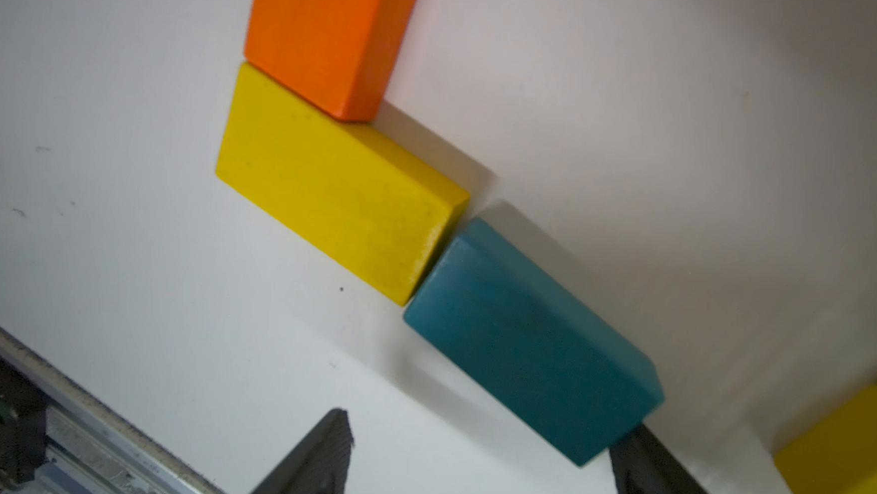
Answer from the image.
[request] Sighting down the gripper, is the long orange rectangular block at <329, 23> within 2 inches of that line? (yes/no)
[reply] no
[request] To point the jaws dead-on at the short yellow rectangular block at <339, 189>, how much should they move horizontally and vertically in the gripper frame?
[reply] left 3.3 centimeters and up 6.2 centimeters
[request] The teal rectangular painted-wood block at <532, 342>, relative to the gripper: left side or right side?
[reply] right
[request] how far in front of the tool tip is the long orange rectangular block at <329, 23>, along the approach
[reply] 2.1 centimeters
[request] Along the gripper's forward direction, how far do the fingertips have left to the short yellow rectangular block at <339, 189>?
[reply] 1.5 centimeters
